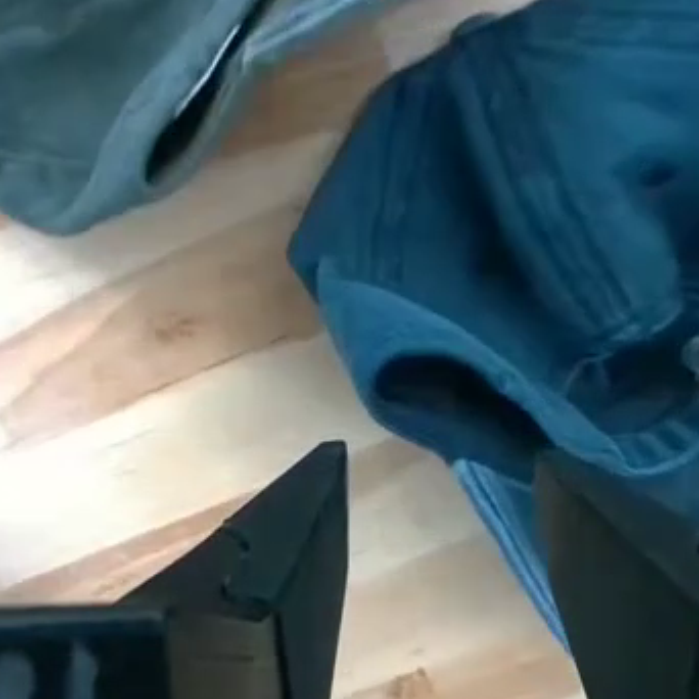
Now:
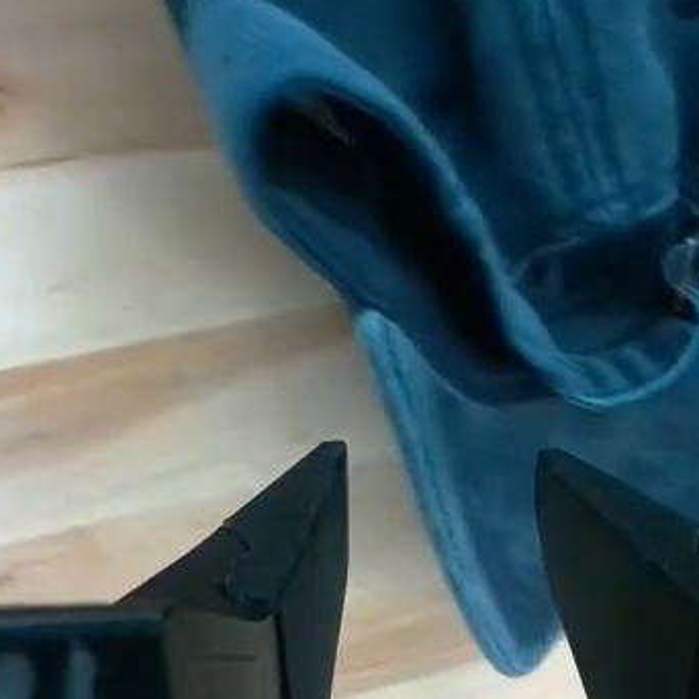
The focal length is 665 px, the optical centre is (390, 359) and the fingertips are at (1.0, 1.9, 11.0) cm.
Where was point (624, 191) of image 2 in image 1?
[634, 317]
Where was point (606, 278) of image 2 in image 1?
[641, 373]
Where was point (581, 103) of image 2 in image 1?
[589, 264]
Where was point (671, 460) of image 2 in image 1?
out of view
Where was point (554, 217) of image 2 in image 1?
[588, 340]
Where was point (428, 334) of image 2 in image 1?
[499, 457]
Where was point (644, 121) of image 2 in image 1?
[639, 267]
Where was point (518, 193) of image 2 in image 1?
[557, 328]
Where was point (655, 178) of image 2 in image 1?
[657, 304]
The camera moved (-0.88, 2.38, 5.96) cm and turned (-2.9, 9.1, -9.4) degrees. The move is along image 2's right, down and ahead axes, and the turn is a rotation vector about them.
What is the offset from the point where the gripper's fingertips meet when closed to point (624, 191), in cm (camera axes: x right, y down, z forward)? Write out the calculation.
In image 1: (634, 317)
Lens distortion: small
With the camera's turn undone = (634, 317) rotated by (2.9, -9.1, 9.4) degrees = (527, 316)
Shift in y = 316 − 191 = 125 px
Pixels from centre = 316 − 359 = -43 px
Depth = (focal length × move down − pixels from centre × move ahead) / shift = (665 × 2.38 − (-43) × 5.96) / 125 = (1582.7 − (-256.28)) / 125 = 1838.98 / 125 = 14.7 cm
Right of the camera = (x − centre x) × depth / focal length = (624 − 390) × 14.7 / 665 = 5.2 cm
Down from the camera = (y − centre y) × depth / focal length = (191 − 359) × 14.7 / 665 = -3.7 cm
From the fingertips = (right, down, depth) − fingertips = (5.2, -3.7, 14.7) − (1.0, 1.9, 11.0) = (4.2, -5.6, 3.7) cm
Between the fingers? no
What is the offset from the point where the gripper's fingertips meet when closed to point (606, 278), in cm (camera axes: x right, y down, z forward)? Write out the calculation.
In image 1: (641, 373)
Lens distortion: small
With the camera's turn undone = (641, 373) rotated by (2.9, -9.1, 9.4) degrees = (524, 370)
Shift in y = 370 − 278 = 92 px
Pixels from centre = 370 − 359 = 11 px
Depth = (focal length × move down − pixels from centre × move ahead) / shift = (665 × 2.38 − 11 × 5.96) / 92 = (1582.7 − 65.56) / 92 = 1517.14 / 92 = 16.5 cm
Right of the camera = (x − centre x) × depth / focal length = (606 − 390) × 16.5 / 665 = 5.4 cm
Down from the camera = (y − centre y) × depth / focal length = (278 − 359) × 16.5 / 665 = -2.0 cm
From the fingertips = (right, down, depth) − fingertips = (5.4, -2.0, 16.5) − (1.0, 1.9, 11.0) = (4.4, -3.9, 5.5) cm
Between the fingers? no
